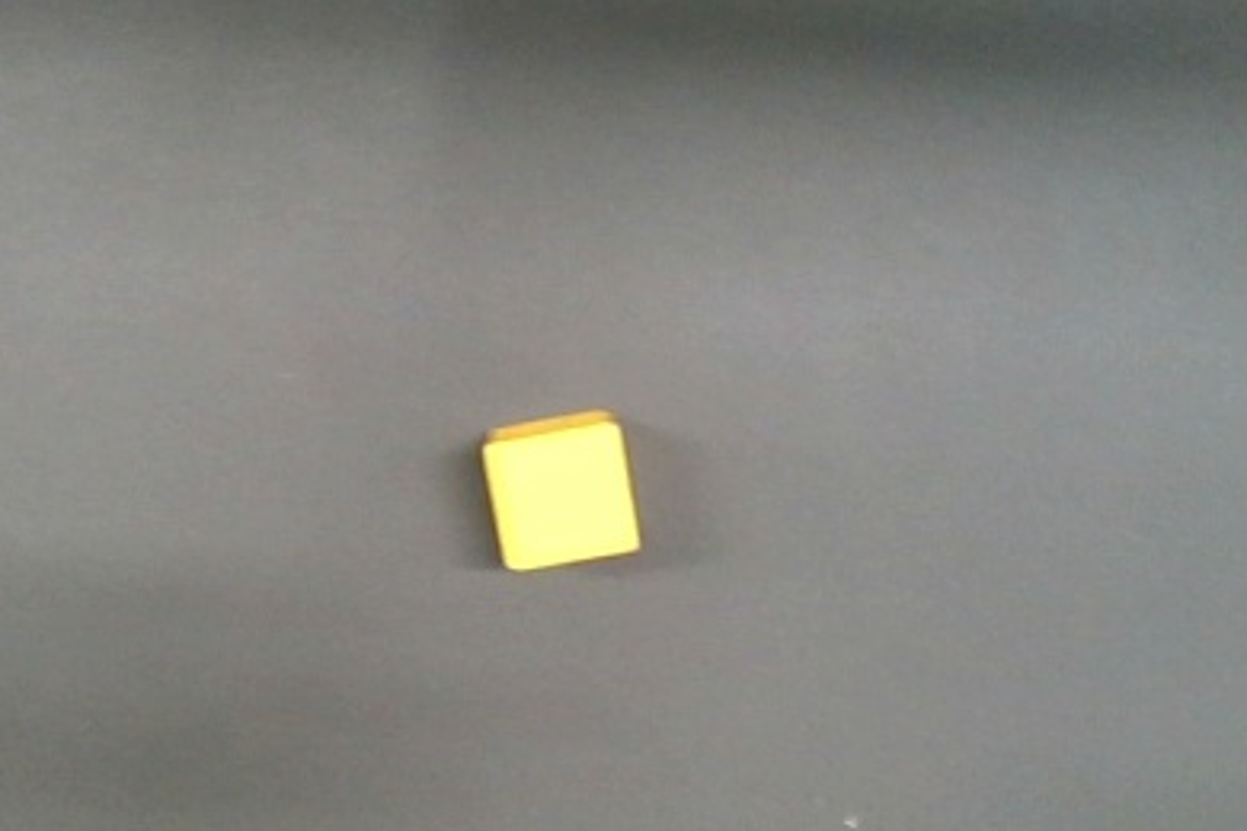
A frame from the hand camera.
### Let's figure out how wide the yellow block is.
0.051m.

